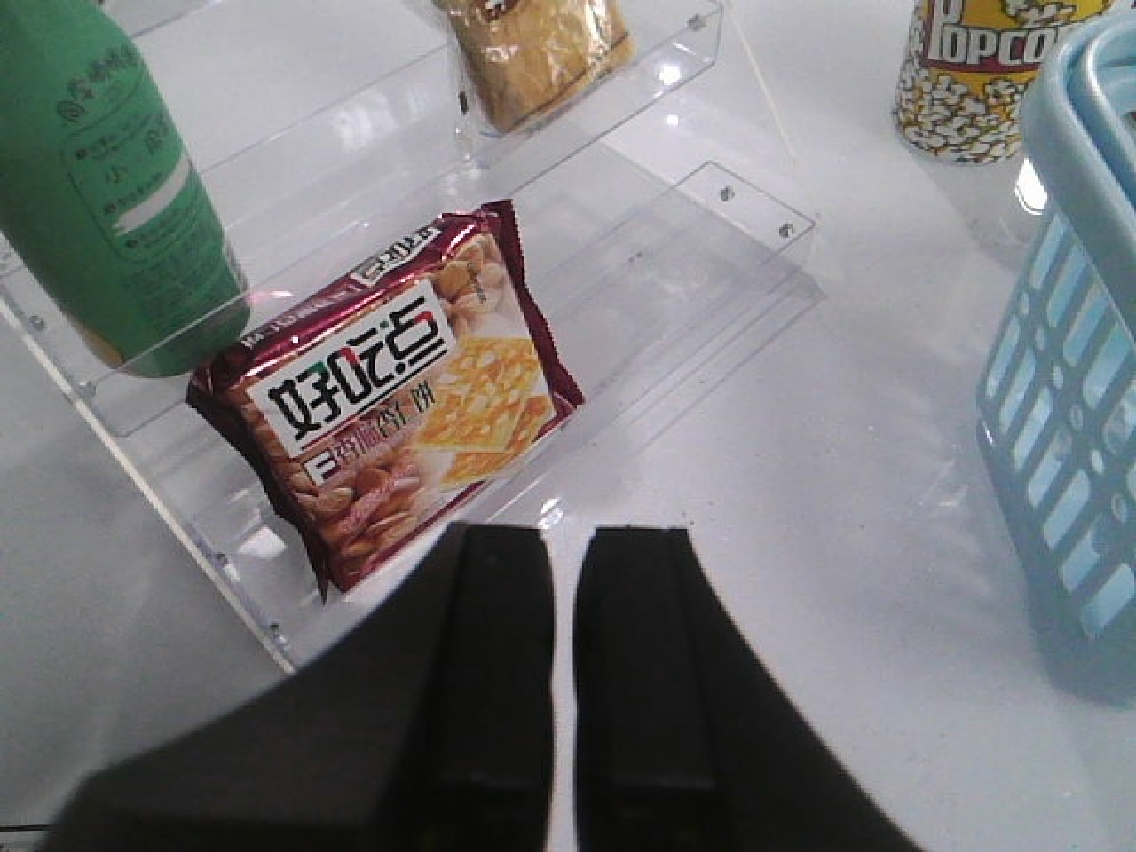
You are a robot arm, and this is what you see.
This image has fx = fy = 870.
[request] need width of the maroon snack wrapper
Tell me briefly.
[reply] Measured across, the maroon snack wrapper comes to 136 mm.
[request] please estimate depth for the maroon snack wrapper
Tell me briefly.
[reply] Looking through the camera, the maroon snack wrapper is about 350 mm away.
